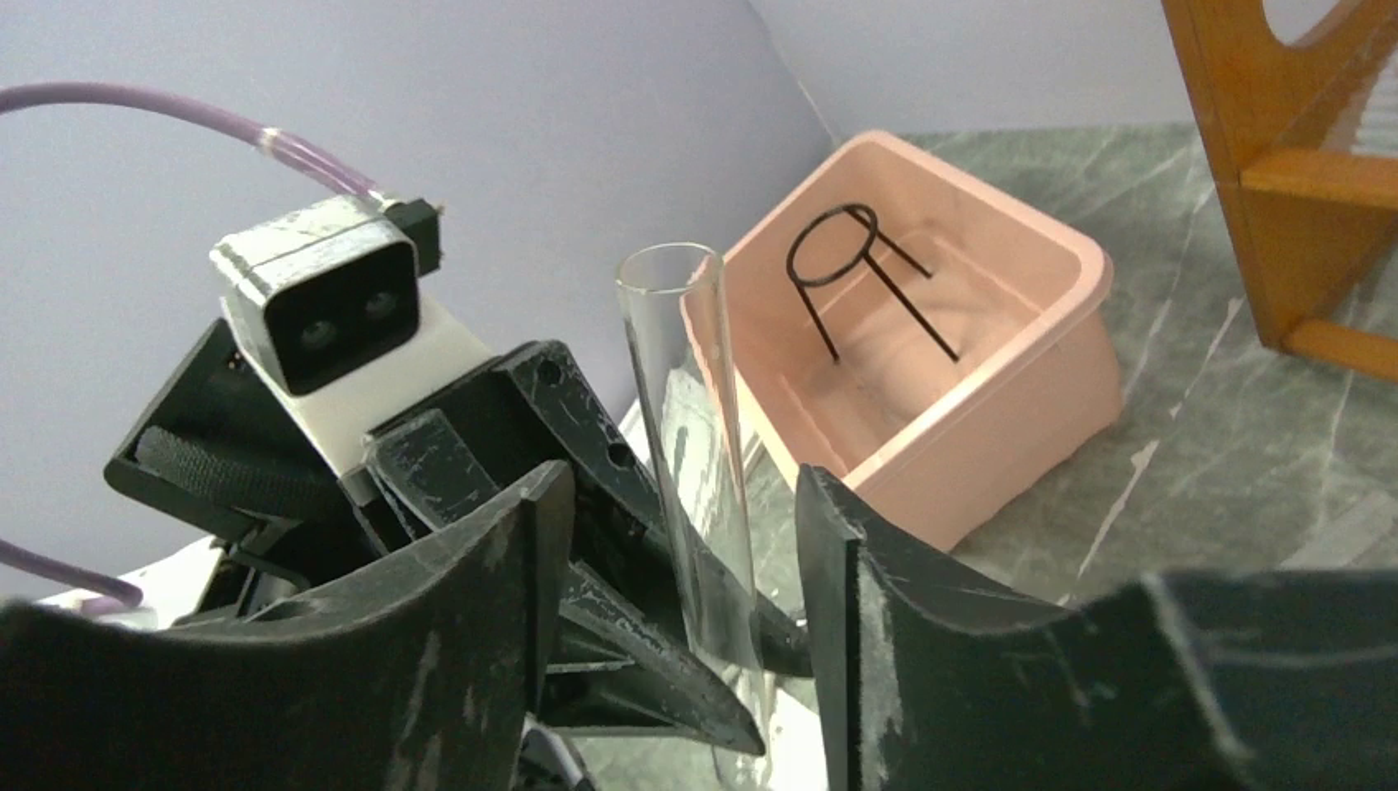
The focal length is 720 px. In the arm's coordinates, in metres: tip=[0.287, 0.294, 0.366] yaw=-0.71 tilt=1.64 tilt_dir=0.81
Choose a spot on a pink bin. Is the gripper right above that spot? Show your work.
Pink bin: at (938, 432)
Going straight down, the gripper lands: below the picture
Gap right in the picture: about 0.000 m
Gap up in the picture: about 0.165 m
Picture right, in the arm's axes = (cos(yaw), sin(yaw)) = (cos(-0.71), sin(-0.71)) = (0.758, -0.652)
Picture up, in the arm's axes = (-sin(yaw), cos(yaw)) = (0.652, 0.758)
Move = gap right * picture right + gap up * picture up = 0.000 * (0.758, -0.652) + 0.165 * (0.652, 0.758) = (0.108, 0.125) m
New position = tip + move = (0.287, 0.294) + (0.108, 0.125) = (0.395, 0.419) m
Distance to move = sqrt(0.108^2 + 0.125^2) = 0.165 m
Lined up (within 0.02 m)? 0.165 >= 0.02, so no
